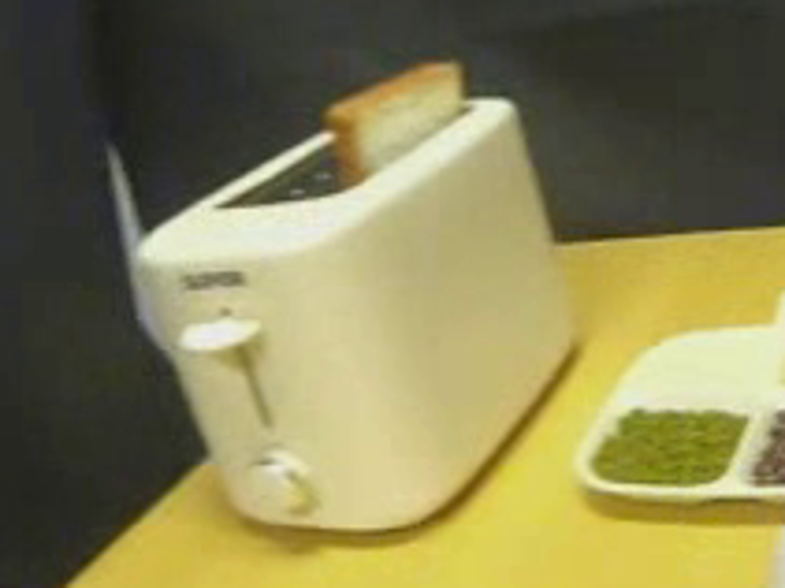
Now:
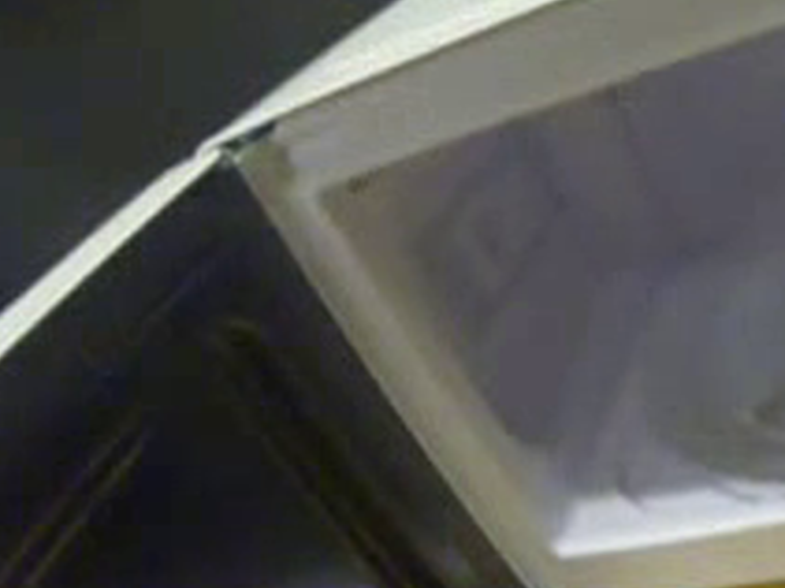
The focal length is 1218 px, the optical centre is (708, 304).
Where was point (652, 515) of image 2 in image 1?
out of view
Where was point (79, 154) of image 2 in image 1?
out of view
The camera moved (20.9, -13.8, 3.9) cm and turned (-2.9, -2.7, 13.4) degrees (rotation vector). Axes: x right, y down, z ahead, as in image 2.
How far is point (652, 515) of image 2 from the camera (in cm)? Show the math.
Same point in image 1: out of view, so can't triangulate
Estimated depth ≈ 40.7 cm
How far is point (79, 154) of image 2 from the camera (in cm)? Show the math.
Same point in image 1: out of view, so can't triangulate
Estimated depth ≈ 79.4 cm
